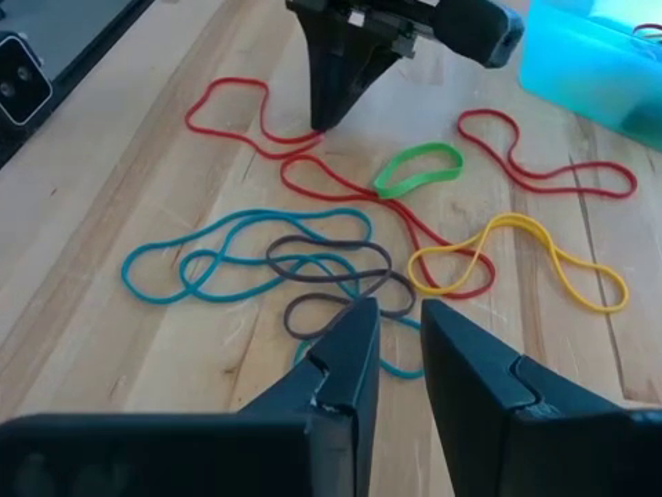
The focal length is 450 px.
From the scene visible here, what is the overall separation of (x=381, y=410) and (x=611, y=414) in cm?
16.5

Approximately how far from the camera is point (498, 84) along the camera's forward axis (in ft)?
1.12

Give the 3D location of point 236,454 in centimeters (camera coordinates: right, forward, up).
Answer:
(-0.7, 3.5, -1.6)

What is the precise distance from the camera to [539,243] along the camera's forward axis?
247 mm

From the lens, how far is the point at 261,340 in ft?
0.71

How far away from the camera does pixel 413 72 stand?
0.35 metres

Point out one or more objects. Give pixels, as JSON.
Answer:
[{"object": "yellow band", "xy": [550, 245]}]

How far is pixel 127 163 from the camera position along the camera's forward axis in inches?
11.67

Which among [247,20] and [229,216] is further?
[247,20]

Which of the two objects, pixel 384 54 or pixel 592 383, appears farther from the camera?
pixel 384 54

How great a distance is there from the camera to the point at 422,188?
0.905 feet

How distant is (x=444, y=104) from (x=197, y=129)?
0.581 ft

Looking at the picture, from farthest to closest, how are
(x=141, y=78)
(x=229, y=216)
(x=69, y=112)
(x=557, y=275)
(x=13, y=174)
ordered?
(x=141, y=78) → (x=69, y=112) → (x=13, y=174) → (x=229, y=216) → (x=557, y=275)

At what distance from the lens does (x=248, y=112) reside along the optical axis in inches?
12.81

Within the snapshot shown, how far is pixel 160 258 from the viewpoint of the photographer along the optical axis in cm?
24.9

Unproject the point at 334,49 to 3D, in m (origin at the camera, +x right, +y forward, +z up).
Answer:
(0.003, 0.281, 0.125)

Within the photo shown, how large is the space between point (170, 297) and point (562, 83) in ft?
0.98

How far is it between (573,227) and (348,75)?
0.17 m
